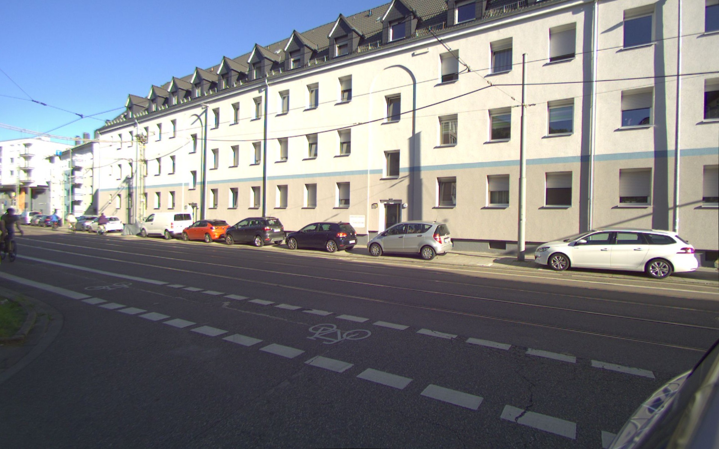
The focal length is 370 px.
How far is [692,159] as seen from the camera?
13.8 metres

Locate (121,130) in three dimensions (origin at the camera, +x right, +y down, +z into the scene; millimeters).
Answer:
(-24684, -9140, 39315)

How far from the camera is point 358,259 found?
14907mm

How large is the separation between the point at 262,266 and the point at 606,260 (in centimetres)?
1120

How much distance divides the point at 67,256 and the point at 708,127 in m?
24.1

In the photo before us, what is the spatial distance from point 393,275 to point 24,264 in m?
11.9

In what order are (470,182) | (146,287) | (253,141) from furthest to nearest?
(253,141)
(470,182)
(146,287)

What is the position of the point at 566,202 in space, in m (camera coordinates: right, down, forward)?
(9.30, -0.72, 16.33)

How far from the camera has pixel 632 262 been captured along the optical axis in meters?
11.8

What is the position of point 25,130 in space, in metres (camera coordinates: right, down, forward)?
(-22.78, -5.96, 25.70)

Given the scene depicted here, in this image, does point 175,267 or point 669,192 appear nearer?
point 175,267

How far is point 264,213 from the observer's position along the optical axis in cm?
2599

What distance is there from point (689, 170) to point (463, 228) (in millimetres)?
8718

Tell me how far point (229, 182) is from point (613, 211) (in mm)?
24141

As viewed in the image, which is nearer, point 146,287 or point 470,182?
point 146,287

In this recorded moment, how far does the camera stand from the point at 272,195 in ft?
84.0

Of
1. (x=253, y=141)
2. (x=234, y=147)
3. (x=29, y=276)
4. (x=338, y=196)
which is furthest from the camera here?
(x=234, y=147)

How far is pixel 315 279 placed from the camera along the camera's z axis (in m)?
9.40

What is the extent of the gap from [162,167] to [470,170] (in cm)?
2843

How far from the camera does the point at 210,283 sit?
866cm

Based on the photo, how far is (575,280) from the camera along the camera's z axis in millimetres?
9964

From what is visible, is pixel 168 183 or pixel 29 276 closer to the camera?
pixel 29 276

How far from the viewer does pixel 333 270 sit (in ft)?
35.6
